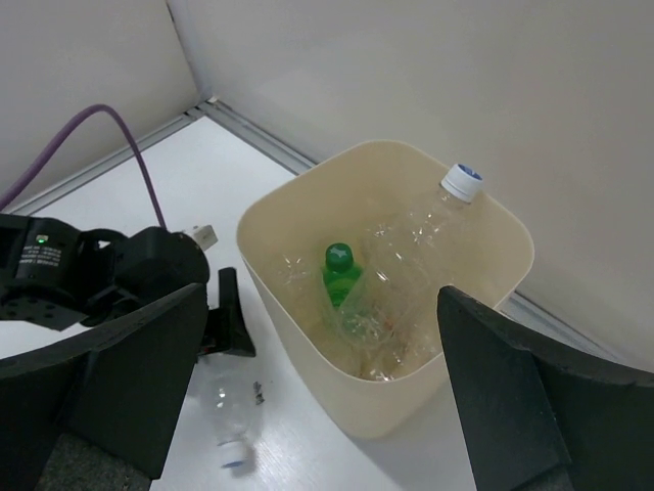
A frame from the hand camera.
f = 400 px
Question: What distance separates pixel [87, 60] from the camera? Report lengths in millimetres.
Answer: 728 millimetres

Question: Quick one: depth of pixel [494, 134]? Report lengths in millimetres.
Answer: 465 millimetres

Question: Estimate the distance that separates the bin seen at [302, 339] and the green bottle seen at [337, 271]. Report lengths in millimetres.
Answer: 163 millimetres

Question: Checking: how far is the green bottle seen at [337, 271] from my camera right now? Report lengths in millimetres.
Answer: 448 millimetres

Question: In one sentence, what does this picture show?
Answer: It shows a cream bin with plastic bottles in it on a white surface, seen between the dark fingers of a gripper, with a black robotic device to the left.

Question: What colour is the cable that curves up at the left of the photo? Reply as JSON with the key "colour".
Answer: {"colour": "purple"}

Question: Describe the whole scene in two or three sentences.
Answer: A cream-coloured bin holding clear plastic bottles and a green bottle stands on a white surface in front of pale walls. Another clear bottle with a white cap lies on the surface beside the bin, near a black robotic device with a purple cable. The dark fingers of a gripper reach in from the lower left and right of the picture.

